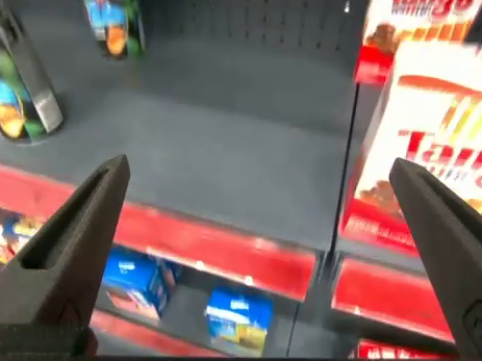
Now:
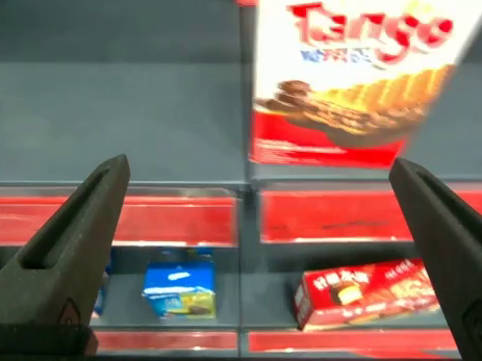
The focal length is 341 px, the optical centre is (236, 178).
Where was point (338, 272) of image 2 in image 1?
[396, 351]
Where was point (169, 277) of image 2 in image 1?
[230, 304]
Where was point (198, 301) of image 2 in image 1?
[251, 335]
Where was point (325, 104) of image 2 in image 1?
hidden
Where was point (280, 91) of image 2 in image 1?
[378, 187]
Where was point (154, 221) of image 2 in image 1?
[243, 260]
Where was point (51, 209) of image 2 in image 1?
[167, 228]
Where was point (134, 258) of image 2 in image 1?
[202, 275]
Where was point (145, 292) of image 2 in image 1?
[206, 312]
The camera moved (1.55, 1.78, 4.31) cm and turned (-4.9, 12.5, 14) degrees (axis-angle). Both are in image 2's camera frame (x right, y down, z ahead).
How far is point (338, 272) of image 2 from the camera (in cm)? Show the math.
Match in image 1: (396, 351)
Lens distortion: small
Without the rotation = (396, 351) rotated by (4.9, -12.5, -14) degrees = (338, 274)
Disparity in y = 274 - 272 = 2 px, too small to triangulate
Depth by eye ≈ 49.7 cm
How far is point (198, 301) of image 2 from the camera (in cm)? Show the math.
Match in image 1: (251, 335)
Lens distortion: small
Without the rotation = (251, 335) rotated by (4.9, -12.5, -14) degrees = (211, 302)
Disparity in x = 211 - 198 = 13 px
Pixels from centre = 211 - 236 = -25 px
Depth = (focal length · move right - pixels from centre · move ahead) / disparity = (341 · 1.55 - (-25) · 4.31) / 13 = (528.55 - (-107.75)) / 13 = 636.3 / 13 = 48.9 cm
